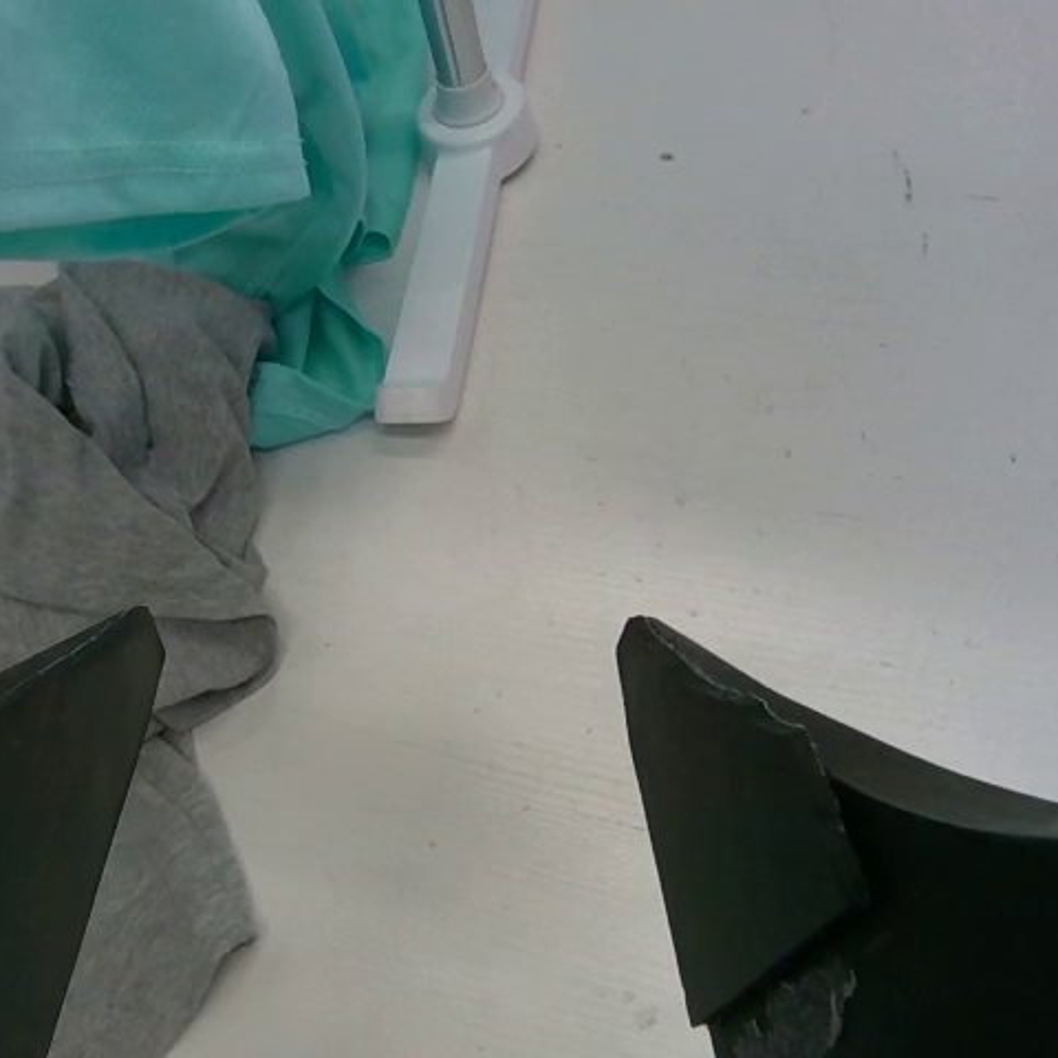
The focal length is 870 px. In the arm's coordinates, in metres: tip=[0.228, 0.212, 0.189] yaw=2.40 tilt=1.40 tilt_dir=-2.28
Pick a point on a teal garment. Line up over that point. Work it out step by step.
Teal garment: at (232, 142)
Going straight down, the gripper lands at: (497, 832)
Offset right in the picture ≈ -0.042 m
Offset up in the picture ≈ 0.134 m
Picture right, in the arm's axes = (cos(yaw), sin(yaw)) = (cos(2.40), sin(2.40)) = (-0.737, 0.675)
Picture up, in the arm's axes = (-sin(yaw), cos(yaw)) = (-0.675, -0.737)
Move = offset right * picture right + offset up * picture up = -0.042 * (-0.737, 0.675) + 0.134 * (-0.675, -0.737) = (-0.059, -0.127) m
New position = tip + move = (0.228, 0.212) + (-0.059, -0.127) = (0.169, 0.085) m
Distance to move = sqrt((-0.059)^2 + (-0.127)^2) = 0.140 m
Already lined up (within 0.02 m)? 0.140 >= 0.02, so no
